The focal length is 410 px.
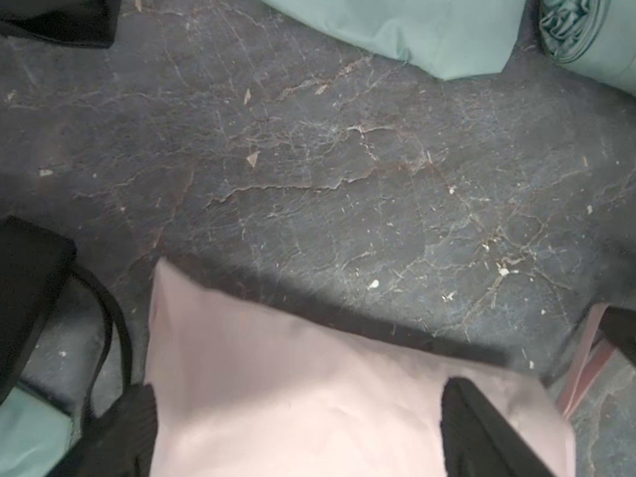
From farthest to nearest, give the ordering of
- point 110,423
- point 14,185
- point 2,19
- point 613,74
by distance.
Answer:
1. point 613,74
2. point 14,185
3. point 2,19
4. point 110,423

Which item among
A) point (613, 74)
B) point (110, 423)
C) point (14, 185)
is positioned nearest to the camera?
point (110, 423)

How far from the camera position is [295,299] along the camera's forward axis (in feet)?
0.582

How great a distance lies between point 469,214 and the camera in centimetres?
20.3

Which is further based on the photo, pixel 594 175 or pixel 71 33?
pixel 594 175

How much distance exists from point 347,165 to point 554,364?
0.148 meters

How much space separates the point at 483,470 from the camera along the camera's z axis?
0.275 feet

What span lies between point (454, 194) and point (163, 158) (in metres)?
0.134

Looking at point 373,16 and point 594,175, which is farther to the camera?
point 594,175

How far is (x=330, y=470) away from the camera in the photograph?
161 millimetres

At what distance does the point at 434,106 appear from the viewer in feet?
0.630

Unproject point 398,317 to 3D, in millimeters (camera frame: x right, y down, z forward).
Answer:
(36, 32, 195)

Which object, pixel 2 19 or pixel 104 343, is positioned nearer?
pixel 2 19

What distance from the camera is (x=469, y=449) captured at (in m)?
0.090

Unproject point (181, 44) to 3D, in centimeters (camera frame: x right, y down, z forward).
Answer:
(-5.4, -7.3, 15.2)

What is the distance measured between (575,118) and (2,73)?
26.6 cm

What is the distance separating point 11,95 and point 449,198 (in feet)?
0.611

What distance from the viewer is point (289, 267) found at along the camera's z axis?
0.175 metres

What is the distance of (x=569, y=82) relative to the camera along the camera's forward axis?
0.718ft

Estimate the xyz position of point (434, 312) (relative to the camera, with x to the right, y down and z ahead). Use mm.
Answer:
(54, 31, 201)

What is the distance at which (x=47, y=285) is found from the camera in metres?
0.125

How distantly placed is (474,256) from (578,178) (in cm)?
7.6

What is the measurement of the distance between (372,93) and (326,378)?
0.113 metres
